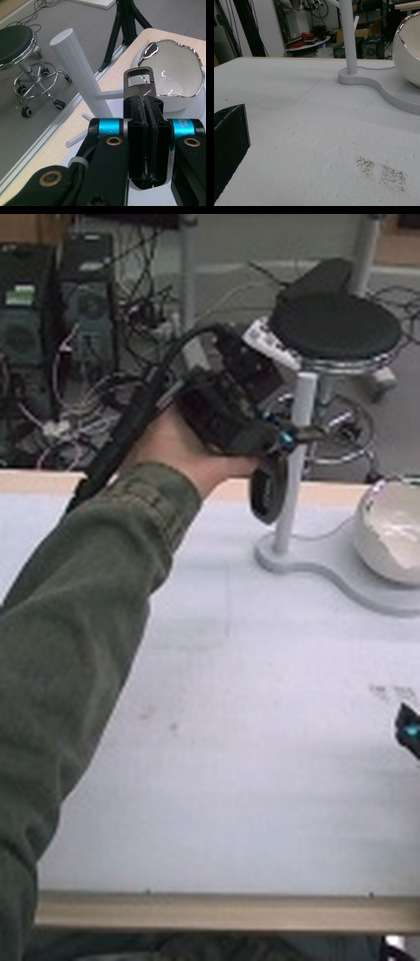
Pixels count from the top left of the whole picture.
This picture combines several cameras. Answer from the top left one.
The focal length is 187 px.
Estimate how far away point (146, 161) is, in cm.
8.4
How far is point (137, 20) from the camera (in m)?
1.292
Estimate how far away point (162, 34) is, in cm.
53.9
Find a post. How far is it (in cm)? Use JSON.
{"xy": [75, 72], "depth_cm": 14.7}
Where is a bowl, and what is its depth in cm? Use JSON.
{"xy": [173, 72], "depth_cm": 38.1}
